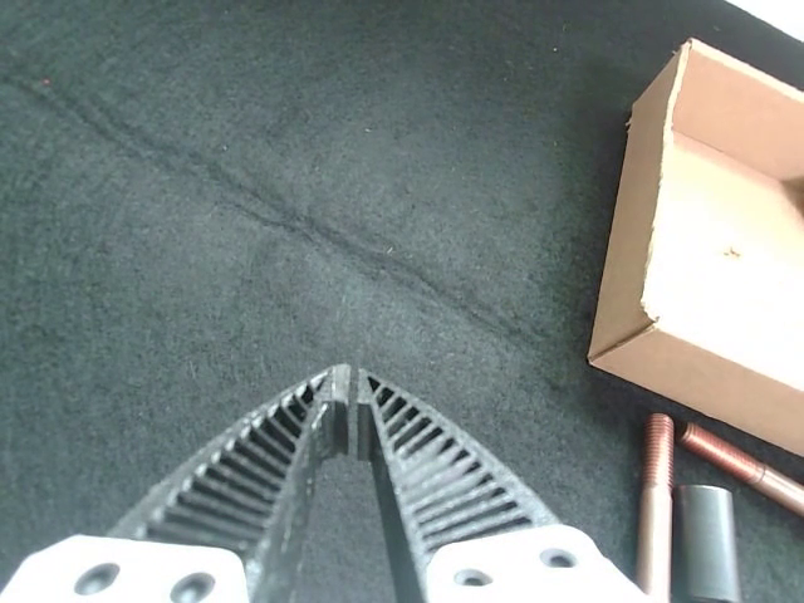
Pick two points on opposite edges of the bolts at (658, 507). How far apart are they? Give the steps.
True size ≈ 1.1 cm
Endpoints: (639, 507), (670, 508)
Size in the image = √((670 - 639)² + (508 - 507)²) = 31 px
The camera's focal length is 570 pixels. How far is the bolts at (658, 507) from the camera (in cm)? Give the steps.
Depth = focal length × true size / size in the image = 570 × 1.1 / 31 = 20.2 cm
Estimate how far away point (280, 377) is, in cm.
20.7
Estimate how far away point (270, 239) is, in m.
0.233
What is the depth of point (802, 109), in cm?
28.7
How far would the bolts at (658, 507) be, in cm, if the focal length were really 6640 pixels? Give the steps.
Depth = focal length × true size / size in the image = 6640 × 1.1 / 31 = 235.6 cm
